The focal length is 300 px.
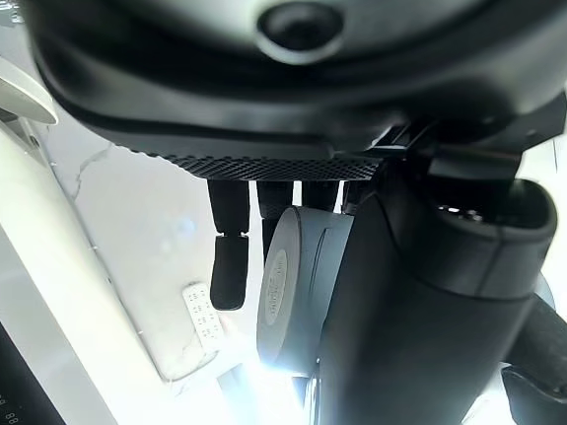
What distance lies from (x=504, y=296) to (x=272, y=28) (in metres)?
0.06

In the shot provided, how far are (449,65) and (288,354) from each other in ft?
0.28

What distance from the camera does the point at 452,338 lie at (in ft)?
0.20

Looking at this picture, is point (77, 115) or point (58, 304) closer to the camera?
point (77, 115)

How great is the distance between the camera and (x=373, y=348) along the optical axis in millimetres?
68

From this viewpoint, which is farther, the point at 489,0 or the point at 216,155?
the point at 216,155

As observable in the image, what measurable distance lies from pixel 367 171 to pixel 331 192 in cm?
5.9

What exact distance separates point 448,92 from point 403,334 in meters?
0.05

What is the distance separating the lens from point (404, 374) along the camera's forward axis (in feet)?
0.22

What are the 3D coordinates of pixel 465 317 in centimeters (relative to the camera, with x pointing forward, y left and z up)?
(5.8, -3.7, -2.1)

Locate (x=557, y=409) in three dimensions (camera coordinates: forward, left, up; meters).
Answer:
(0.065, -0.066, -0.047)

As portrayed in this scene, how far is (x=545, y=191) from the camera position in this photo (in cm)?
5.8

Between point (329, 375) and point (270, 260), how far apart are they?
5.7cm

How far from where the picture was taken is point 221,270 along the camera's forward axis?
0.15m

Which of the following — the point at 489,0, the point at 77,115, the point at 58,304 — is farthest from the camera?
the point at 58,304

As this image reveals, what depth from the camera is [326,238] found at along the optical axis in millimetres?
97

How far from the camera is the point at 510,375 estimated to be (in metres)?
0.07

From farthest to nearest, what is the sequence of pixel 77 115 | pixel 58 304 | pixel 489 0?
pixel 58 304, pixel 77 115, pixel 489 0

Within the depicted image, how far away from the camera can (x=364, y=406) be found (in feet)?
0.23

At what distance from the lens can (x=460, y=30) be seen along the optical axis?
4.7 centimetres

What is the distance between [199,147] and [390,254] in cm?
4.8

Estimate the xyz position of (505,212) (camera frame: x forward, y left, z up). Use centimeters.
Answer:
(5.3, -4.0, 0.0)
